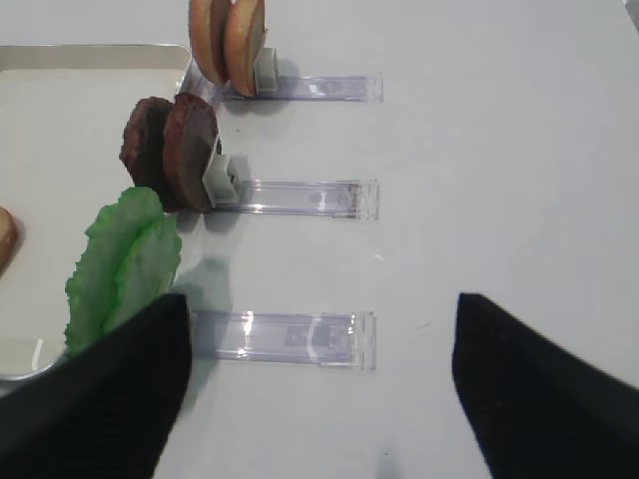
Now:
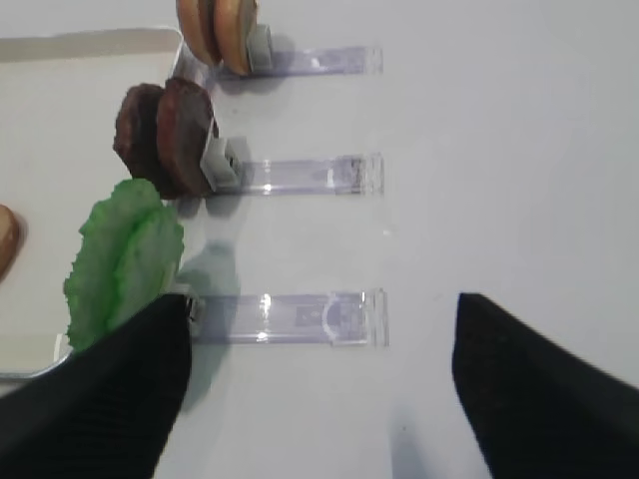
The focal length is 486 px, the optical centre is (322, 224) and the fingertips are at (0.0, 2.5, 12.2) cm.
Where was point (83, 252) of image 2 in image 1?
[87, 253]
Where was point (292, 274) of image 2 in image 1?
[284, 294]
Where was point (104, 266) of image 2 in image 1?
[105, 269]
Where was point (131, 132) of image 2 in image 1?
[138, 142]
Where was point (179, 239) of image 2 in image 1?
[177, 251]
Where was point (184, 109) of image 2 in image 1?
[191, 124]
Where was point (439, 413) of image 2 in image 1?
[422, 439]
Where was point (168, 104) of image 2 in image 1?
[176, 118]
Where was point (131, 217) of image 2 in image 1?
[135, 224]
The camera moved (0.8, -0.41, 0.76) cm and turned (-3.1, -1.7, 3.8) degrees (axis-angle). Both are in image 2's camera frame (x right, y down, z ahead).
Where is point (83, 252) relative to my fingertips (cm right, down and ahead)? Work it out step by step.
In image 1: (87, 253)
Lens distortion: small
Without the rotation = (87, 253) rotated by (3.1, 1.7, -3.8) degrees = (107, 241)
Disparity in x = 107 - 83 = 24 px
Pixels from centre = 107 - 322 = -215 px
Depth = (focal length × move right - pixels from centre × move ahead) / disparity = (486 × 0.8 - (-215) × 0.76) / 24 = (388.8 - (-163.4)) / 24 = 552.2 / 24 = 23.0 cm
Right of the camera = (x - centre x) × depth / focal length = (83 - 322) × 23.0 / 486 = -11.3 cm
Down from the camera = (y - centre y) × depth / focal length = (252 - 224) × 23.0 / 486 = 1.3 cm
Offset = (right, down, depth) - fingertips = (-11.3, 1.3, 23.0) - (0.0, 2.5, 12.2) = (-11.3, -1.2, 10.8) cm
Between the fingers? no
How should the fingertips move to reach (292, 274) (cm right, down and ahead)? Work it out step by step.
In image 1: (284, 294)
Lens distortion: small, but the parallax is too slight for a reliable depth
Depth by eye ≈ 35.7 cm
Right of the camera = (x - centre x) × depth / focal length = (292 - 322) × 35.7 / 486 = -2.2 cm
Down from the camera = (y - centre y) × depth / focal length = (274 - 224) × 35.7 / 486 = 3.7 cm
Offset = (right, down, depth) - fingertips = (-2.2, 3.7, 35.7) - (0.0, 2.5, 12.2) = (-2.2, 1.2, 23.5) cm
Between the fingers? no
